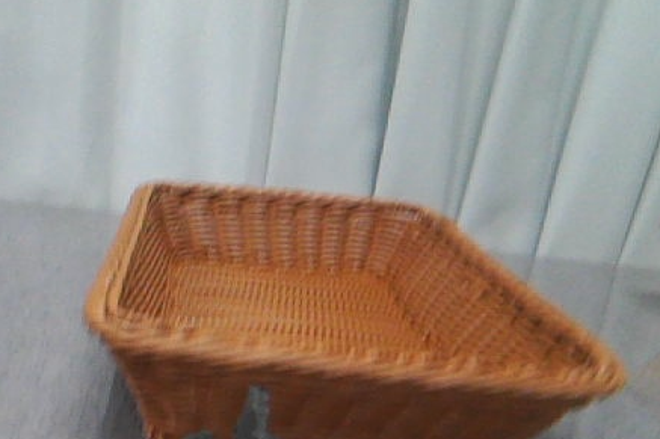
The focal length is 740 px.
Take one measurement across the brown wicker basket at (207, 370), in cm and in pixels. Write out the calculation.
Real size ≈ 23.9 cm
Edge pixels: (84, 310), (606, 346)
Size in the image = √((606 - 84)² + (346 - 310)²) = 523 px
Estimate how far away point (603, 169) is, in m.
0.776
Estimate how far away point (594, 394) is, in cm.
31.0
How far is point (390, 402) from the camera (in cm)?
31.3
